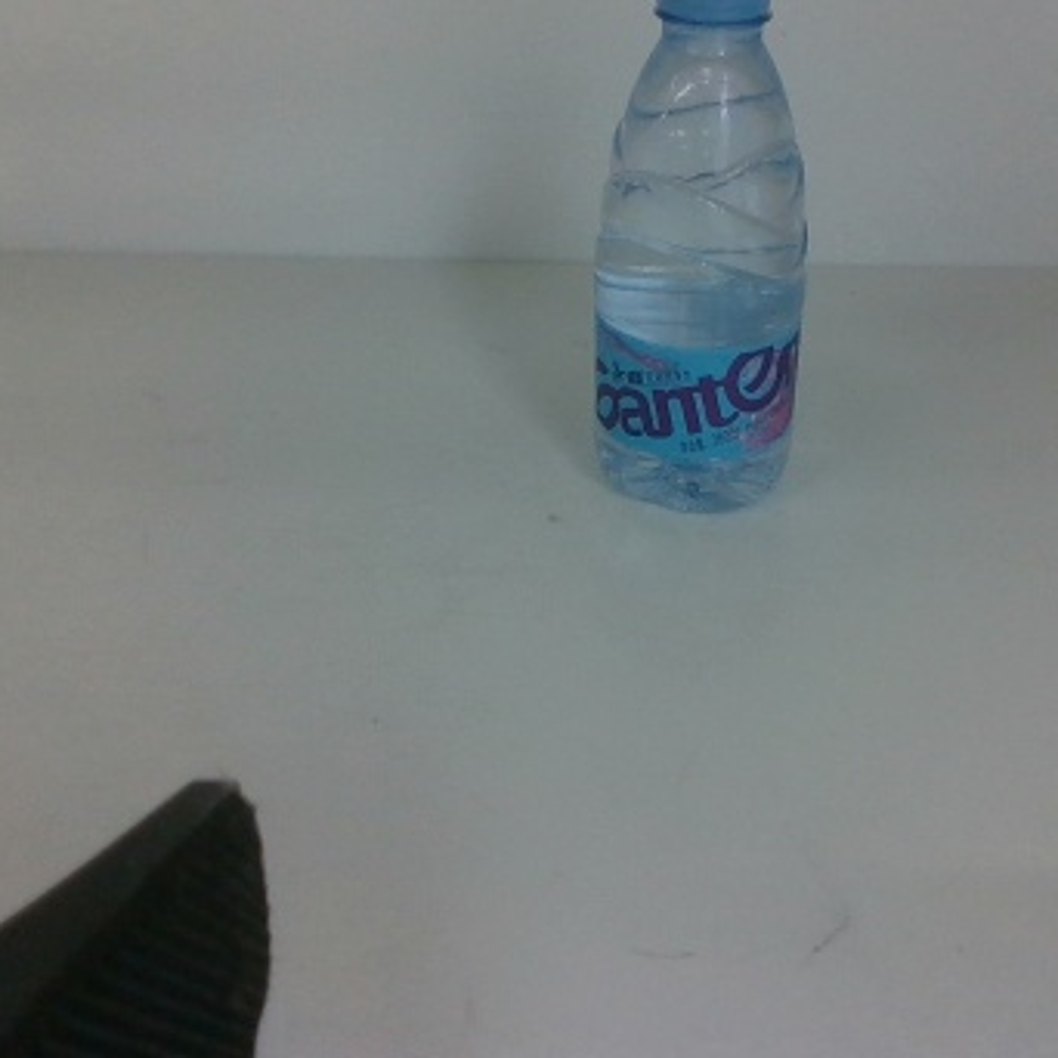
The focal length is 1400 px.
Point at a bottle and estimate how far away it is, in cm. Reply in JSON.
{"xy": [697, 283], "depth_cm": 41.5}
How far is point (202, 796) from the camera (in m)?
0.11
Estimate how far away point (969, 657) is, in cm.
39.5
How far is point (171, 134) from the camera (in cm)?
62.1
